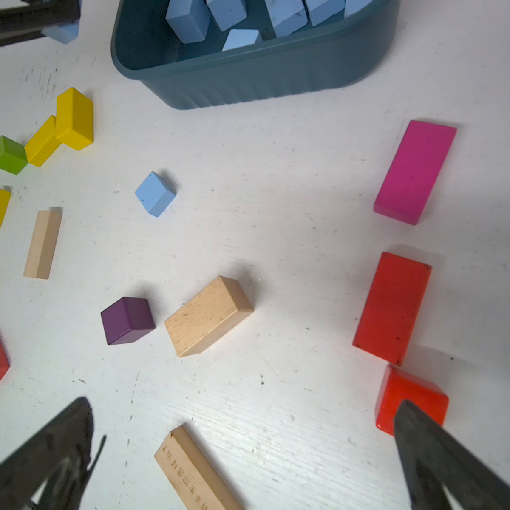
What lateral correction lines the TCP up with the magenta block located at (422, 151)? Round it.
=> right 5 in
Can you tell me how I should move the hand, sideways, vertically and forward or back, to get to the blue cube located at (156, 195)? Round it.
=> left 3 in, then up 0 in, then forward 8 in
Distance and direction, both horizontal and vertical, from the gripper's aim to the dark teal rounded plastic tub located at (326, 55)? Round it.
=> right 2 in, then up 4 in
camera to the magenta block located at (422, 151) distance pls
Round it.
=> 7 in
